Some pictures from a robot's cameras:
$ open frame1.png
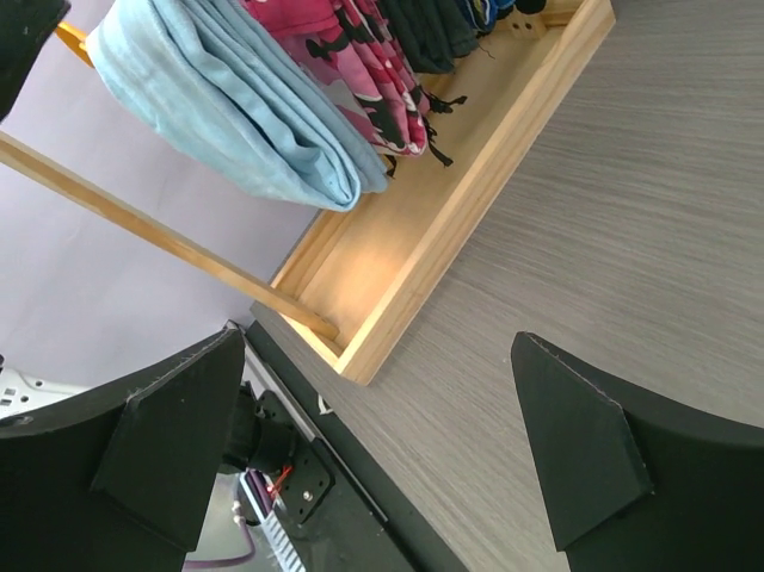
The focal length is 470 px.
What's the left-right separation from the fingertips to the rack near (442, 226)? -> right by 0.070 m
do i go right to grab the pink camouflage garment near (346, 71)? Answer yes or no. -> no
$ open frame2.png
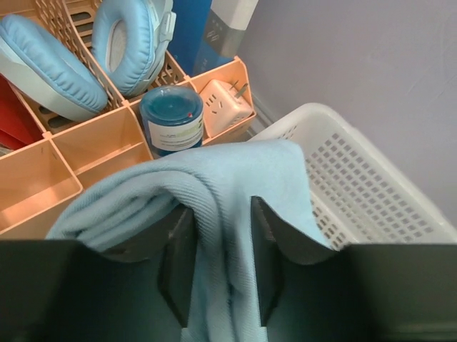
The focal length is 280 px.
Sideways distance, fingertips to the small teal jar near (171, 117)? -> left by 0.055 m
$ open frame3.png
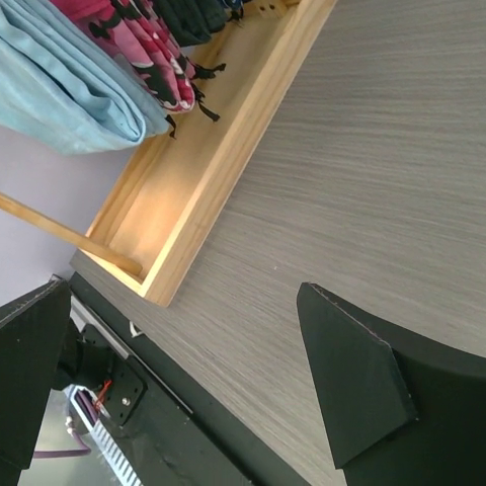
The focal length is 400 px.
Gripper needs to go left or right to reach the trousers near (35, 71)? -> left
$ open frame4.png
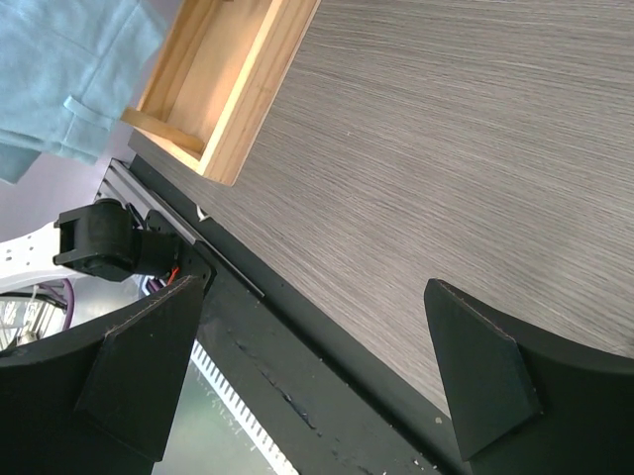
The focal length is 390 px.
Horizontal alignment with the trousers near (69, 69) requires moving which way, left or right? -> left
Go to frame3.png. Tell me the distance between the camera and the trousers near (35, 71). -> 0.390 m
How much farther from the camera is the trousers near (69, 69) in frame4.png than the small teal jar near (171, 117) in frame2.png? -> 0.099 m
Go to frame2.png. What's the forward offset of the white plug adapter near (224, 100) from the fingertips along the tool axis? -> 0.210 m
